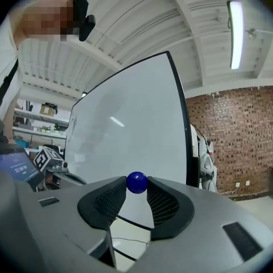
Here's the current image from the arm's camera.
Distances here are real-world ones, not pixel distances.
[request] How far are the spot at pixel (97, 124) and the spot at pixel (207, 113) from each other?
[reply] 223.4cm
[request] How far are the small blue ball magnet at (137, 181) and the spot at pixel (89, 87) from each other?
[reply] 294.5cm
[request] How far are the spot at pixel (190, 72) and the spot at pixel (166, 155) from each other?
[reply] 225.4cm
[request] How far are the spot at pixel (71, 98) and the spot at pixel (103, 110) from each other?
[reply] 313.8cm
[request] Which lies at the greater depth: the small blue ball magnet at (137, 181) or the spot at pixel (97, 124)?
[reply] The spot at pixel (97, 124)
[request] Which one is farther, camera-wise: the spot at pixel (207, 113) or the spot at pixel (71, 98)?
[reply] The spot at pixel (71, 98)
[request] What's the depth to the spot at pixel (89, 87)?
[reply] 208.4cm
